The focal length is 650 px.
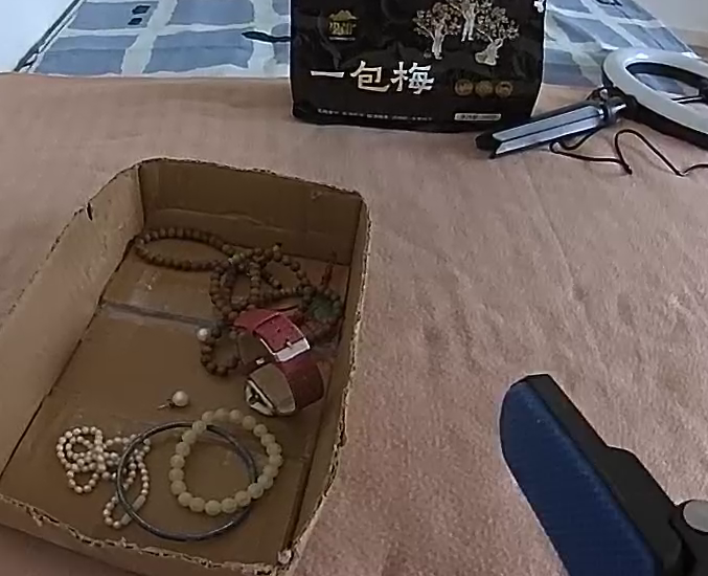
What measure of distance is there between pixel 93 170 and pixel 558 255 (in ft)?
1.271

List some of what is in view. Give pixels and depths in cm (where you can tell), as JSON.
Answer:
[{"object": "dark bangle", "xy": [189, 526]}, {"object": "shallow cardboard tray", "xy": [59, 269], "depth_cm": 35.1}, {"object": "red watch", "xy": [278, 353], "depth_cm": 32.0}, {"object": "ring light", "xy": [691, 102]}, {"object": "pearl string", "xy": [89, 458]}, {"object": "black snack bag", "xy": [419, 49], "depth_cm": 55.4}]

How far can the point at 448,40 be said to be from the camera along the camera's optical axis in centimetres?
54.9

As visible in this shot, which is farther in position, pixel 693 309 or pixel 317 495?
pixel 693 309

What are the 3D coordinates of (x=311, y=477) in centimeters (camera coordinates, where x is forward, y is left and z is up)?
(31.7, 1.9, -9.5)

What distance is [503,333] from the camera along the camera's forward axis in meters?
0.425

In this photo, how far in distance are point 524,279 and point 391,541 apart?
226 millimetres

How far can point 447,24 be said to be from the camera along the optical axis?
0.541 m

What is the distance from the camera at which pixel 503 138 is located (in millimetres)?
569

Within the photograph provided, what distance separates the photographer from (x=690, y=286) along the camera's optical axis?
473 mm

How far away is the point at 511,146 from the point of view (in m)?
0.576

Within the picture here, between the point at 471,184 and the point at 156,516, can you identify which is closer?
the point at 156,516

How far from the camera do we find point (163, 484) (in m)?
0.314

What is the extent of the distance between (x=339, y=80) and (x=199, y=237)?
0.216 meters

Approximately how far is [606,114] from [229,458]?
20.63 inches

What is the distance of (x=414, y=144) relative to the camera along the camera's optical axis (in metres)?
0.585

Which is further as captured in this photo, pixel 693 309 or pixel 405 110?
pixel 405 110

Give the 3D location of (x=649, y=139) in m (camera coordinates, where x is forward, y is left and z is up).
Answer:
(0.642, -0.329, 0.146)
